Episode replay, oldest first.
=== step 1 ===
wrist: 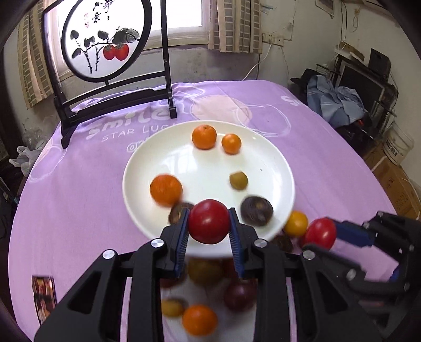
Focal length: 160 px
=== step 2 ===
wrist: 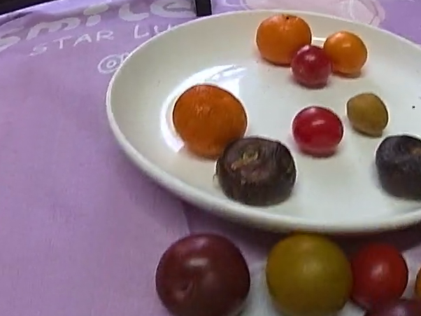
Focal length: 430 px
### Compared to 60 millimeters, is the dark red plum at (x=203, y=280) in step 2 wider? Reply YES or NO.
NO

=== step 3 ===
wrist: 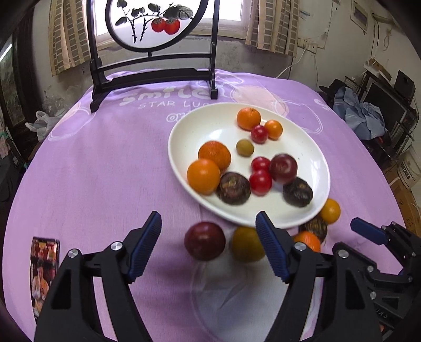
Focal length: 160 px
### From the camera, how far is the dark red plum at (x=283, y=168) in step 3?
approx. 179 millimeters

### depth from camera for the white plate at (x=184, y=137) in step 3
approx. 247 millimeters

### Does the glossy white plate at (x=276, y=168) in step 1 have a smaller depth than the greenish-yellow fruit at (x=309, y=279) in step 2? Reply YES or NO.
NO

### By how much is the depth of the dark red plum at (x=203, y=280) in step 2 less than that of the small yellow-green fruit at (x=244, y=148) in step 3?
64 millimeters

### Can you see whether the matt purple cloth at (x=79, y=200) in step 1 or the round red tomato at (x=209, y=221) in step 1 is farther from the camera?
the matt purple cloth

